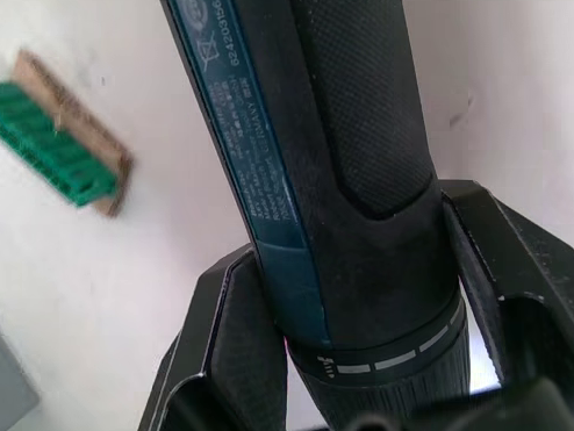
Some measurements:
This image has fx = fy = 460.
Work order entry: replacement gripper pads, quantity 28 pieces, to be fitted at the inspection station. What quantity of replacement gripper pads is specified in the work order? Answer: 28 pieces
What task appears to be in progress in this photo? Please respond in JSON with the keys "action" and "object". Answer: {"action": "gripping or holding", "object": "dark cylindrical handheld device with a printed label"}
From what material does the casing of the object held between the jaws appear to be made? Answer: The casing appears to be made of plastic.
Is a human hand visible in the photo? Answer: No, none is visible.
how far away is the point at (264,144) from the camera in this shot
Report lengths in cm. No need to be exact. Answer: 7 cm.
